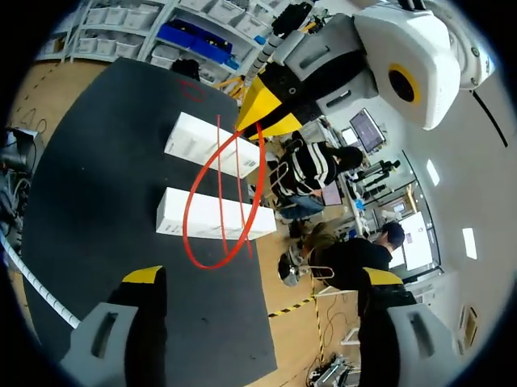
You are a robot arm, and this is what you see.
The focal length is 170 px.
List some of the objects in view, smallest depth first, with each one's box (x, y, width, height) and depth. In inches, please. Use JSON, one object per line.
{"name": "white rectangular box", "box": [156, 188, 120, 52], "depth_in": 12.1}
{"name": "white rectangular box", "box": [165, 112, 95, 65], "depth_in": 15.3}
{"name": "computer monitor", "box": [322, 181, 21, 25], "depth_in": 61.8}
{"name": "computer monitor", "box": [350, 108, 35, 45], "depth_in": 75.3}

